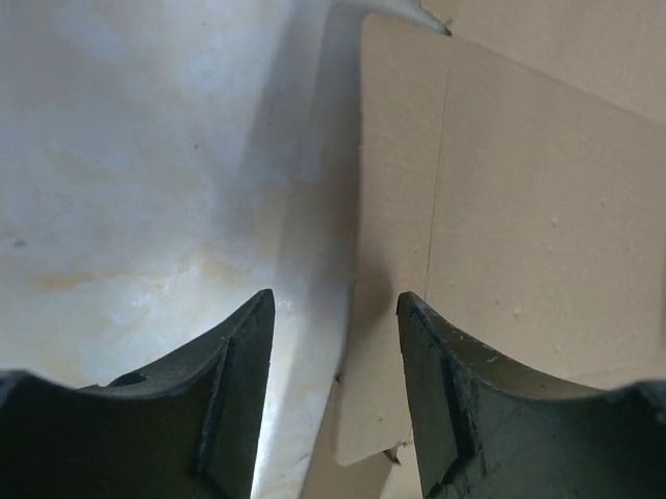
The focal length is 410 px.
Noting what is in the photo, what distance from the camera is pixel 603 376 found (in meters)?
0.284

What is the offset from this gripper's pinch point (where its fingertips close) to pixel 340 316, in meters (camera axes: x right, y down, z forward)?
(0.000, 0.016, 0.064)

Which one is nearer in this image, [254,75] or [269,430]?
[254,75]

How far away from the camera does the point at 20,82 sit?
11.9cm

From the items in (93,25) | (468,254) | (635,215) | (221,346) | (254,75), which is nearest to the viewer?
(221,346)

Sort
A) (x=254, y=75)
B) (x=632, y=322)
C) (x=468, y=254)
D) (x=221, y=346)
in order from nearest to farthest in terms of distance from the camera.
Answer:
(x=221, y=346) → (x=254, y=75) → (x=468, y=254) → (x=632, y=322)

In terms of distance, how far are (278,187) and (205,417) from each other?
11.0 cm

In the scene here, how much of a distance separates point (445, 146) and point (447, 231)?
40 mm

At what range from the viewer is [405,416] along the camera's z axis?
0.664 ft

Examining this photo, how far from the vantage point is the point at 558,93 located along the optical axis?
212 millimetres

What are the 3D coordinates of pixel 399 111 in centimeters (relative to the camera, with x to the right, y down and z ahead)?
(2.5, -5.8, 16.8)

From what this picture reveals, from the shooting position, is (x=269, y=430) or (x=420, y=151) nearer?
(x=420, y=151)

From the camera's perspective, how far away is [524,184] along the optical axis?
0.704 ft

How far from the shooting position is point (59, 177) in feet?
0.436

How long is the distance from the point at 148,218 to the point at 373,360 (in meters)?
0.114

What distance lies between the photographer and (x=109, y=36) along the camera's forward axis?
12.4cm

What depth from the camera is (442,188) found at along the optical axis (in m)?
0.188

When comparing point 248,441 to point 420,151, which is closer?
point 248,441

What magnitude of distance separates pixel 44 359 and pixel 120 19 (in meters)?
0.126

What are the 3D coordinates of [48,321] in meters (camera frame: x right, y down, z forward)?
(-0.108, 0.027, 0.149)

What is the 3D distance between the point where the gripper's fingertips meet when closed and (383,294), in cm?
3.9

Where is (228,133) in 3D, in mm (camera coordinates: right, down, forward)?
(-41, -44, 151)

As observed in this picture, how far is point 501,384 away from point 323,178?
4.89 inches

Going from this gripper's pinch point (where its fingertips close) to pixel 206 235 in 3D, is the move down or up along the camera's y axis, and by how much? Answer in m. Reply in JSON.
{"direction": "up", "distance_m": 0.025}

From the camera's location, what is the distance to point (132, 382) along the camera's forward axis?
7.0cm

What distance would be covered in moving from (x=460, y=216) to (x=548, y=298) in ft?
0.307

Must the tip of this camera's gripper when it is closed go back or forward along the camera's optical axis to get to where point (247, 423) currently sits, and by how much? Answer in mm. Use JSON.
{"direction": "back", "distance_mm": 43}
